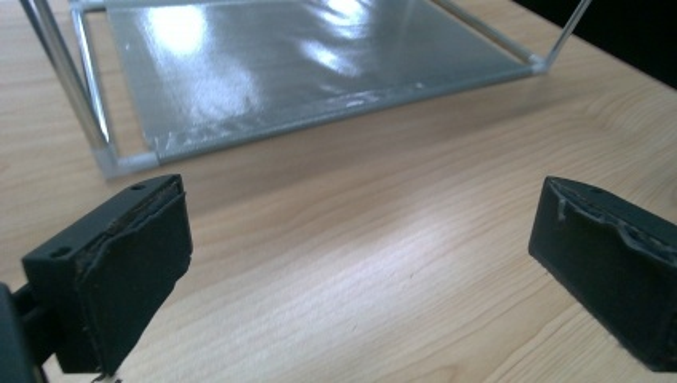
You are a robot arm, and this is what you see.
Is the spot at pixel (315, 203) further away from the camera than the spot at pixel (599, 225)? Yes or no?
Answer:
Yes.
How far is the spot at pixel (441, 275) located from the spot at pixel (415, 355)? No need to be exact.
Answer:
Approximately 2 inches.
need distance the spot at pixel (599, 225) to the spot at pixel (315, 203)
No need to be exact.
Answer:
Approximately 7 inches.
